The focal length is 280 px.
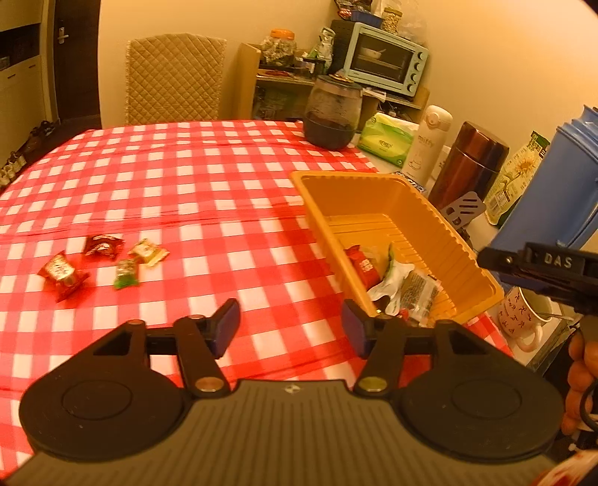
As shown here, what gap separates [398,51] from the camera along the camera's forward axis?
1.071 metres

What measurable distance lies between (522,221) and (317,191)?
13.40 inches

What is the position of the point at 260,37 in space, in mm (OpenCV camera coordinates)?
(-151, -977, 1117)

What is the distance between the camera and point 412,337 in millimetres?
87

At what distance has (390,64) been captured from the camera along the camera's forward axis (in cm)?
113.0

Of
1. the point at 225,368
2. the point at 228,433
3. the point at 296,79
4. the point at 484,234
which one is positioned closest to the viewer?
the point at 228,433

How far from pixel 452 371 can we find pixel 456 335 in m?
0.028

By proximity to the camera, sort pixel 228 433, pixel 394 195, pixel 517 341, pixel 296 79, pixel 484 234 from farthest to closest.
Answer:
1. pixel 296 79
2. pixel 484 234
3. pixel 394 195
4. pixel 517 341
5. pixel 228 433

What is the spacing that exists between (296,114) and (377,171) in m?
1.033

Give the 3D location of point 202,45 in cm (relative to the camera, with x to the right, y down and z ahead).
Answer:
(-36.7, -79.3, 92.2)

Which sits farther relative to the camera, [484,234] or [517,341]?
[484,234]

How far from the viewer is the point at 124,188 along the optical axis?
0.387 meters

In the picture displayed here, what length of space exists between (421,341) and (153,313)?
0.255 meters

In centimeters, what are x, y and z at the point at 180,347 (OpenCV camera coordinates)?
(-3.4, 3.5, 7.7)

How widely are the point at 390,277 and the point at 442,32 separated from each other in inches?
54.69

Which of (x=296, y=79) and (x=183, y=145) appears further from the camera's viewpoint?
(x=296, y=79)

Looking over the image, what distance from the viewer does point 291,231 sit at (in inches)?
15.28

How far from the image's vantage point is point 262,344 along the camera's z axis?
258mm

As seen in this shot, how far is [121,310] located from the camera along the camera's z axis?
246 mm

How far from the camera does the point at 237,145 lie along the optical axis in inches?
21.25

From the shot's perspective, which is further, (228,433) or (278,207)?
(278,207)

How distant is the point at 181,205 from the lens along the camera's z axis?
0.383 m

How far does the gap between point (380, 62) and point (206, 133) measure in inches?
40.35
